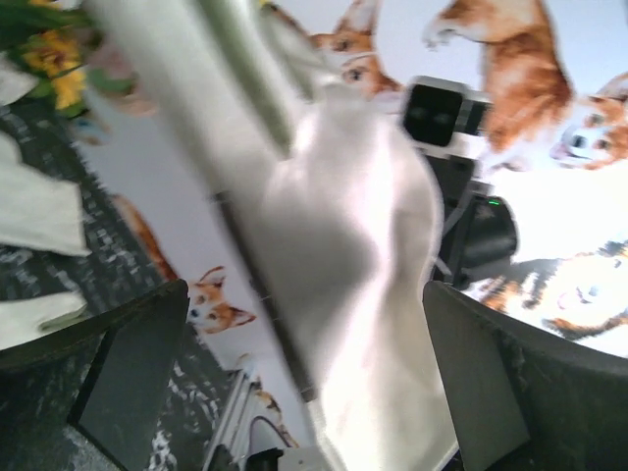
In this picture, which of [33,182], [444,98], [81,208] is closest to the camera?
[444,98]

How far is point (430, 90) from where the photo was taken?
0.27m

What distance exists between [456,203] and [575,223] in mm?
630

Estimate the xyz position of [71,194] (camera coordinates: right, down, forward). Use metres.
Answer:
(-0.371, -0.070, 0.601)

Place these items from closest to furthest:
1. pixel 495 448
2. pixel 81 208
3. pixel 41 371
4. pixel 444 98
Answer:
pixel 41 371 → pixel 495 448 → pixel 444 98 → pixel 81 208

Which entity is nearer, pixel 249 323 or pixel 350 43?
pixel 350 43

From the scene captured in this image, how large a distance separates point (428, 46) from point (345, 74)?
0.15m

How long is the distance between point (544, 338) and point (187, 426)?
68.2 cm

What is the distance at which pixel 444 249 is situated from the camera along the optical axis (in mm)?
245

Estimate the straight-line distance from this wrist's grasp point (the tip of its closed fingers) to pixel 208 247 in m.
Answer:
0.70

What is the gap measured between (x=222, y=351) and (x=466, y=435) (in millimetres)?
835

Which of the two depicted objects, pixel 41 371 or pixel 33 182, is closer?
pixel 41 371

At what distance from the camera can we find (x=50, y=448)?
0.07 meters

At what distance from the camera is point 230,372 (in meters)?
0.88

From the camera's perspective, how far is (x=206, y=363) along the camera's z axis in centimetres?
78.2

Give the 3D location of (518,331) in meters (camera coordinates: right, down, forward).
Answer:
(0.050, 0.022, 0.091)

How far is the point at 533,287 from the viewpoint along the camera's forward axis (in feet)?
2.48

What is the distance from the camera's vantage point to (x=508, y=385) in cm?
8.6

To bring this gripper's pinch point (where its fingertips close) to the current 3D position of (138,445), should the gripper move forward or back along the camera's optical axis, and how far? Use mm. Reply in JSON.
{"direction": "back", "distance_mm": 43}

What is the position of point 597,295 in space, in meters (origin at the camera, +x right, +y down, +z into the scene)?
(0.571, 0.112, 0.746)

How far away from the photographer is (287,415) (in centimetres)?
92.2

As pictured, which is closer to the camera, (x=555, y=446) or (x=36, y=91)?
(x=555, y=446)

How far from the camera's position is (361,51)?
66.9 cm

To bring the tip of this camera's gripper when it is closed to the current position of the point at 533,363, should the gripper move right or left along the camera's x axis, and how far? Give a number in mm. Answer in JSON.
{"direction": "right", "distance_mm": 46}

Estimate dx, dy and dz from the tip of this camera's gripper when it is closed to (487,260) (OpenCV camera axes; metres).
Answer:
(0.156, 0.000, 0.179)

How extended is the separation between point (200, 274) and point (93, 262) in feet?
0.84

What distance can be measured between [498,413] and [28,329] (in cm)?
53.0
